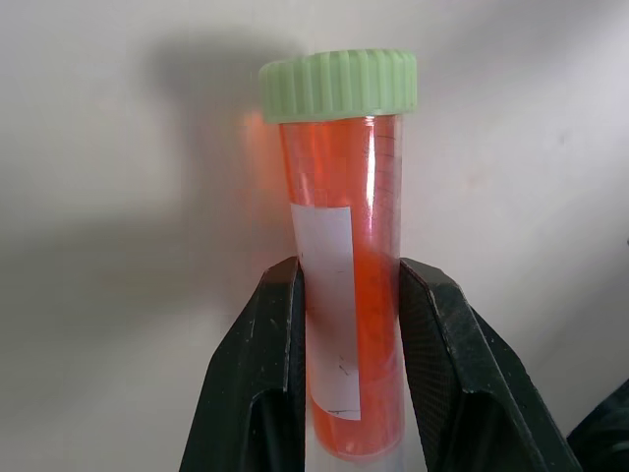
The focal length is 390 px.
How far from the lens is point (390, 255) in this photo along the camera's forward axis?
0.089 metres

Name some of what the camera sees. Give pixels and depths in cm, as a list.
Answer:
- red test tube (339, 255): 8.4 cm

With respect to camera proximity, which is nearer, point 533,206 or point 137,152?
point 137,152

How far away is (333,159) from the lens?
0.079 meters

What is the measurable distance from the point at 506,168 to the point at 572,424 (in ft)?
0.446

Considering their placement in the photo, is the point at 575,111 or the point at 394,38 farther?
the point at 575,111

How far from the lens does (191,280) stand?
0.107m

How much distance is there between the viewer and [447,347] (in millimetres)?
64

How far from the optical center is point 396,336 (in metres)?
0.097

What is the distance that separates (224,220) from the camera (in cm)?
10.6

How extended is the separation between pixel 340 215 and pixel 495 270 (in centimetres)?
9.1

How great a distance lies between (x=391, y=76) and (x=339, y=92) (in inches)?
0.44

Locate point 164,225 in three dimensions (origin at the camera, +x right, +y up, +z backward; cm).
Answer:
(-3.9, 0.4, -10.1)

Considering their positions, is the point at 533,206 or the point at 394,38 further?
the point at 533,206

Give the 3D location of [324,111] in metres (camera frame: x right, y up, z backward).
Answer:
(0.002, 0.025, -0.074)

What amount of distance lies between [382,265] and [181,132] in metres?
0.060

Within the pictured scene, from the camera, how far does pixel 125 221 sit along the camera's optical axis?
9.8cm

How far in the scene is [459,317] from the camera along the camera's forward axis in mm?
70
